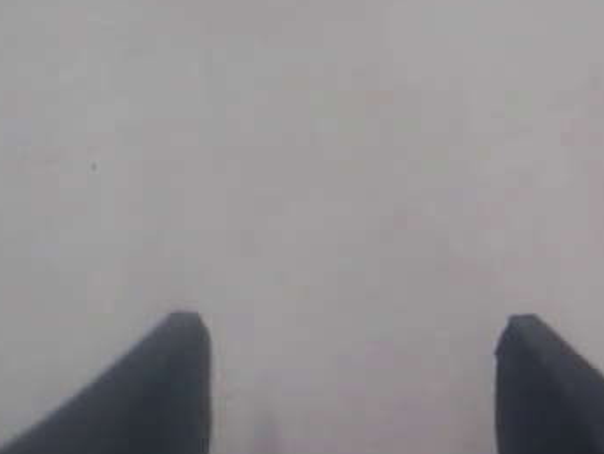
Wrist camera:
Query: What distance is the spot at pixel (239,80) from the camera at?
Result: 241 millimeters.
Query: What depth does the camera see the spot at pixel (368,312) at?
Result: 221 millimeters.
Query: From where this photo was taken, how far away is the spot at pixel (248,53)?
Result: 244 millimeters.
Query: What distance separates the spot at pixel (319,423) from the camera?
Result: 213 millimeters.
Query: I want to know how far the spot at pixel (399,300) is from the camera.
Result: 222 millimeters.
